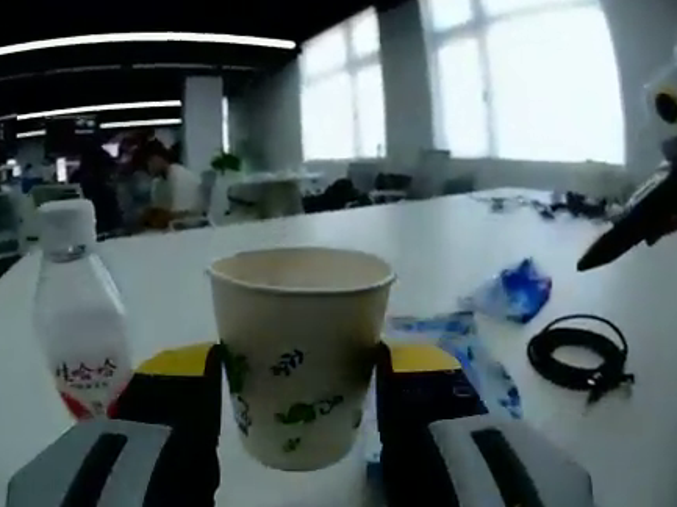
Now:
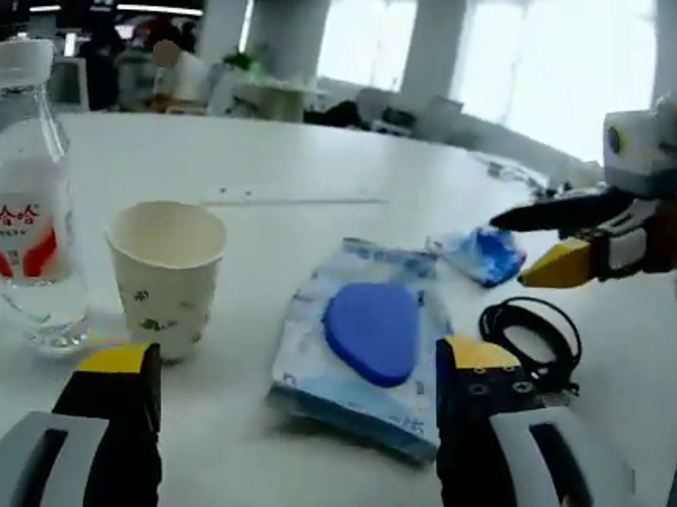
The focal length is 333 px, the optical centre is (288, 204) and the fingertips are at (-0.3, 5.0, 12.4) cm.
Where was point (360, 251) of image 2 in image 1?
[405, 326]
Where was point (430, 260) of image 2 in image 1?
[468, 316]
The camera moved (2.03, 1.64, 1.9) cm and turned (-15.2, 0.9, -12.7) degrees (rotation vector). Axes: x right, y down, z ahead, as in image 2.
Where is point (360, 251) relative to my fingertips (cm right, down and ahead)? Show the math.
Match in image 1: (405, 326)
Lens distortion: too large to triangulate
Estimated depth ≈ 32.1 cm
Right of the camera ≈ 7.1 cm
Down from the camera ≈ 4.6 cm
Offset = (right, down, depth) − fingertips = (7.1, 4.6, 32.1) − (-0.3, 5.0, 12.4) = (7.4, -0.4, 19.7) cm
Between the fingers? no
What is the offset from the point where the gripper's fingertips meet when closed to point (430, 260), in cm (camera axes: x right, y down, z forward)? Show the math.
Match in image 1: (468, 316)
Lens distortion: too large to triangulate
Estimated depth ≈ 30.9 cm
Right of the camera ≈ 14.3 cm
Down from the camera ≈ 5.7 cm
Offset = (right, down, depth) − fingertips = (14.3, 5.7, 30.9) − (-0.3, 5.0, 12.4) = (14.6, 0.7, 18.5) cm
Between the fingers? no
